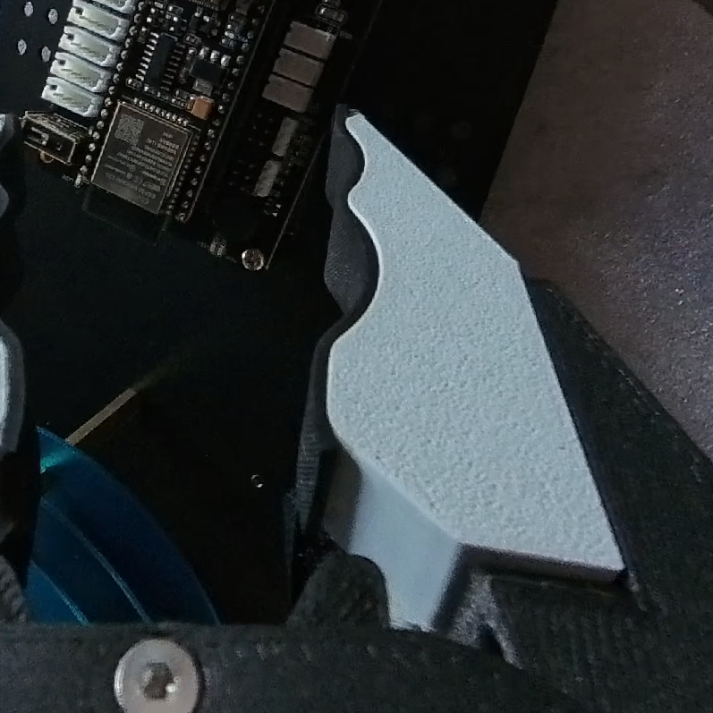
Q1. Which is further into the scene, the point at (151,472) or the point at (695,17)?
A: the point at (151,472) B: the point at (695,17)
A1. A

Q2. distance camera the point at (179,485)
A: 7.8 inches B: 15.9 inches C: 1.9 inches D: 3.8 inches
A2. A

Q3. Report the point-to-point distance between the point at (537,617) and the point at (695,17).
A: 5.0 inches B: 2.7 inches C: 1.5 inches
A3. A

